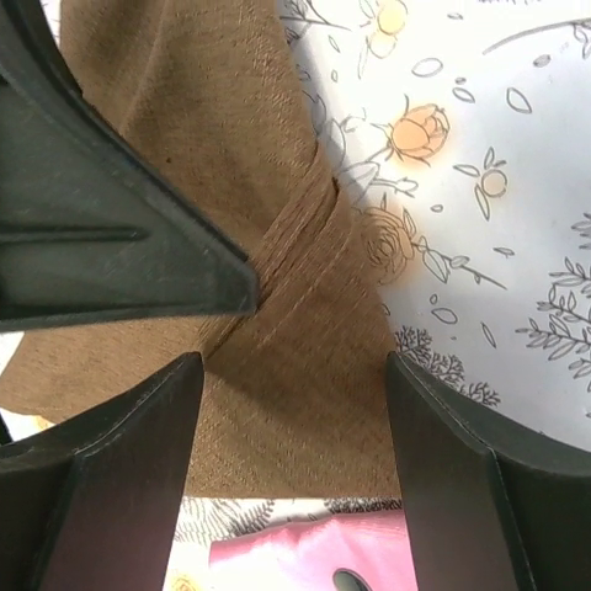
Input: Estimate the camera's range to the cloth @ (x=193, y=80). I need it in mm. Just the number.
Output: 189
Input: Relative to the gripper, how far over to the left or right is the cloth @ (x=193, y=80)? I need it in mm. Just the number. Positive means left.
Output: 40
